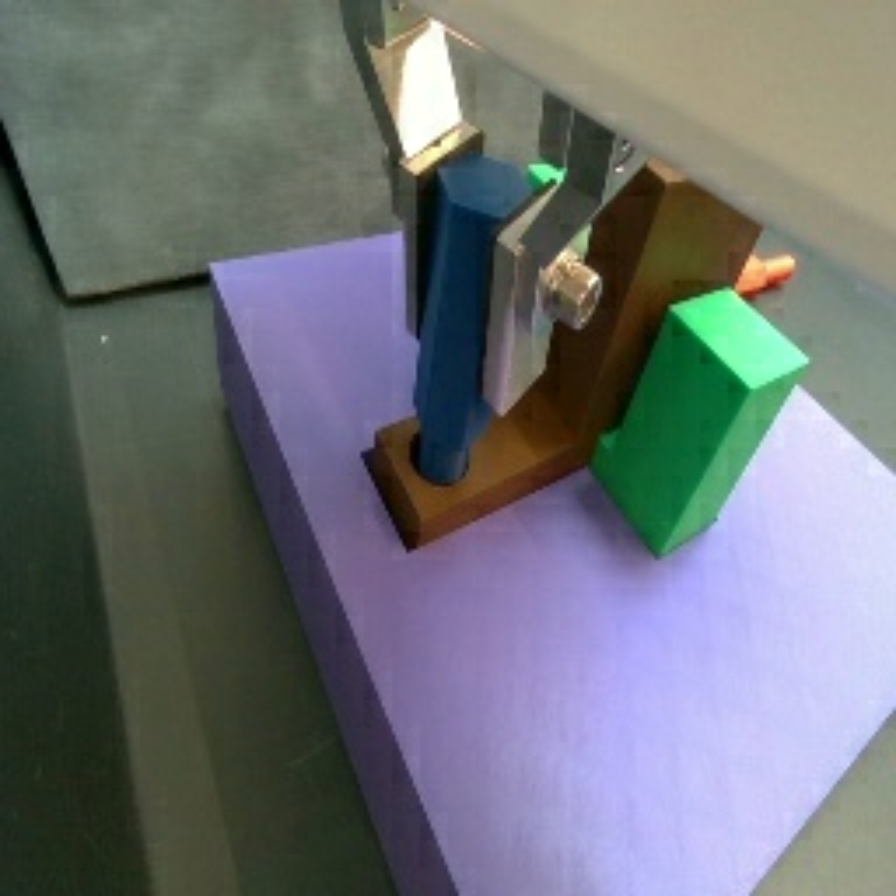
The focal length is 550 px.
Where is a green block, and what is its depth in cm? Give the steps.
Position in the image: (715, 376)
Endpoints: (639, 389), (750, 455)
Apparent size = sqrt((750 - 639)**2 + (455 - 389)**2) = 129 px
Actual size ~ 3.8 cm
Distance = focal length * actual size / apparent size = 550 * 3.8 / 129 = 16.2 cm
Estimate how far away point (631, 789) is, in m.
0.134
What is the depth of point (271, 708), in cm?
18.4
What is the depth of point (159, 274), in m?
0.294
